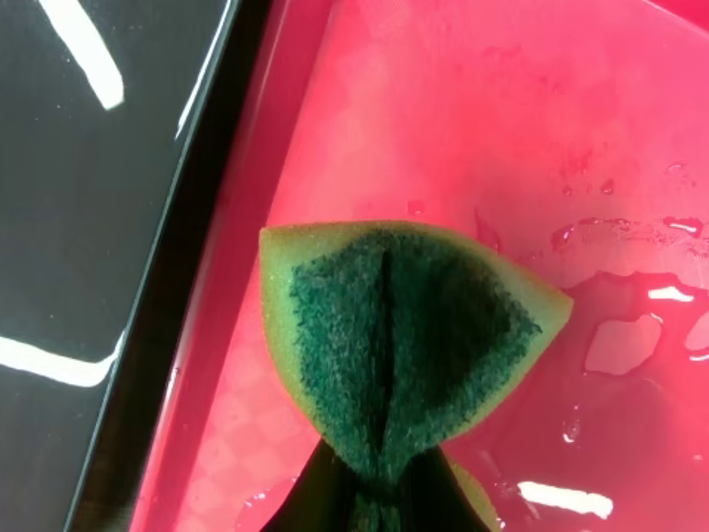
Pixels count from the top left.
The depth at point x=427, y=297 is seven centimetres.
The offset in depth of point x=130, y=98 relative to the sponge at x=402, y=333 is six centimetres.
Between point x=547, y=424 and the wet tray floor at x=528, y=120, the one that comes first in depth is the wet tray floor at x=528, y=120.
